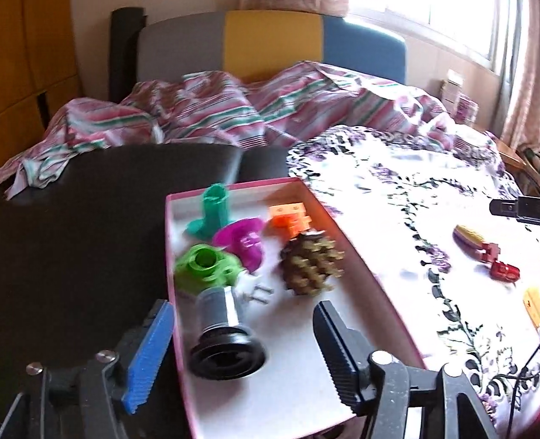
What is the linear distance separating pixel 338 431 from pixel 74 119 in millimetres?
846

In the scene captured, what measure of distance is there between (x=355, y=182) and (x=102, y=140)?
1.877 feet

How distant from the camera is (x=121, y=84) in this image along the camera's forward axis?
0.94 metres

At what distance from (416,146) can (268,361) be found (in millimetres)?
630

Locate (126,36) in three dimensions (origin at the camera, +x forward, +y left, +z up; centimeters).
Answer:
(83.7, 61.3, 84.8)

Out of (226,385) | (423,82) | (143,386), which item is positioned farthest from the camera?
(423,82)

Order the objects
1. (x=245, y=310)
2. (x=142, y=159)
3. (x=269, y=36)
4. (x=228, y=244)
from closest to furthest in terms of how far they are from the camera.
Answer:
(x=245, y=310), (x=228, y=244), (x=142, y=159), (x=269, y=36)

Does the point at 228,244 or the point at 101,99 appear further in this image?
the point at 101,99

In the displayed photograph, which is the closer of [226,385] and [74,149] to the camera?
[226,385]

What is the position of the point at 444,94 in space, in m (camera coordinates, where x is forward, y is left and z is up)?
(0.927, -0.834, 0.591)

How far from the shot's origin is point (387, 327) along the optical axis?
21.9 cm

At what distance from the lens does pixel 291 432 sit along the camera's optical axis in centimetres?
15.1

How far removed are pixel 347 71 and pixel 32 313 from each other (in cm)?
101.7

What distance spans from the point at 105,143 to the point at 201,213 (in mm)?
404

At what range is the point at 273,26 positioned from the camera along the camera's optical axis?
2.669 ft

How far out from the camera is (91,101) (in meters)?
0.60

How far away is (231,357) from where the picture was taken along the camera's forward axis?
6.72 inches

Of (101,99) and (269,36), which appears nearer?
(269,36)

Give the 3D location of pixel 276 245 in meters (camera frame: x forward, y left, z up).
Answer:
(0.305, -0.008, -0.031)

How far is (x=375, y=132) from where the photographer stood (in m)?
0.61

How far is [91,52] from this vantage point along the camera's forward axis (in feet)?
3.16

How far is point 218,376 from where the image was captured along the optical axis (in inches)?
6.88

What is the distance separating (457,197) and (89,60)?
1.70 meters
